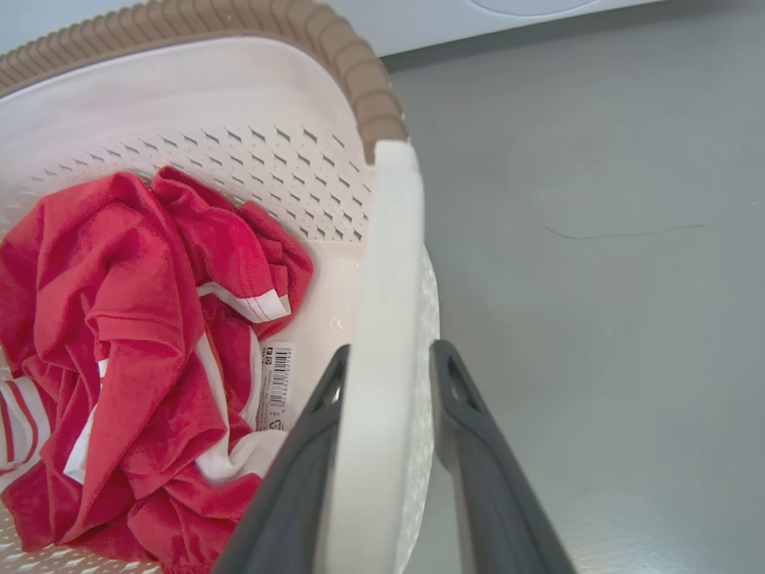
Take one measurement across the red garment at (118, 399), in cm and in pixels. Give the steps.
Actual size: about 19.0 cm
Endpoints: (81, 546), (176, 171)
Size in pixels = sqrt((176 - 81)^2 + (546 - 171)^2) = 387 px
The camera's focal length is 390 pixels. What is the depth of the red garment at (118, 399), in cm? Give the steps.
Distance = focal length * actual size / size in pixels = 390 * 19.0 / 387 = 19.1 cm
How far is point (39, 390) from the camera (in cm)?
20.0
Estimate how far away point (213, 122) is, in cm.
14.8
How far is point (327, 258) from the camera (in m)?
0.214
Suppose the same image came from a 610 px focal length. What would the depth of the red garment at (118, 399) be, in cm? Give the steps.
Distance = focal length * actual size / size in pixels = 610 * 19.0 / 387 = 29.9 cm
